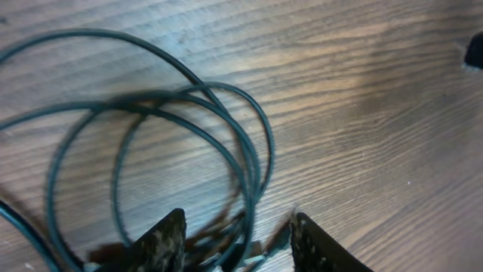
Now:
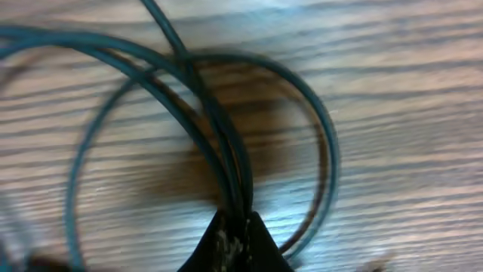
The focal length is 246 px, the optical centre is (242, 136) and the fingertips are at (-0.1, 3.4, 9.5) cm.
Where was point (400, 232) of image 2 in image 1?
[298, 190]
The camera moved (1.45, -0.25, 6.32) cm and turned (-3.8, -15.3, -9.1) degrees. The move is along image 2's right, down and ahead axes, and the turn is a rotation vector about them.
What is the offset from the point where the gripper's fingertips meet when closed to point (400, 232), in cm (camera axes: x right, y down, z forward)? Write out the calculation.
In image 1: (298, 190)
Lens distortion: small
With the camera's turn undone = (298, 190) rotated by (3.8, 15.3, 9.1) degrees = (363, 192)
Disparity in y = 192 - 232 = -40 px
Pixels from centre = 192 - 136 = 56 px
Depth = (focal length * move down - pixels from centre * move ahead) / disparity = (246 * (-0.25) - 56 * 6.32) / (-40) = (-61.5 - 353.92) / (-40) = -415.42 / (-40) = 10.4 cm
Right of the camera = (x - centre x) * depth / focal length = (400 - 242) * 10.4 / 246 = 6.7 cm
Down from the camera = (y - centre y) * depth / focal length = (232 - 136) * 10.4 / 246 = 4.1 cm
Offset = (right, down, depth) - fingertips = (6.7, 4.1, 10.4) - (-0.1, 3.4, 9.5) = (6.8, 0.7, 0.9) cm
Between the fingers? no
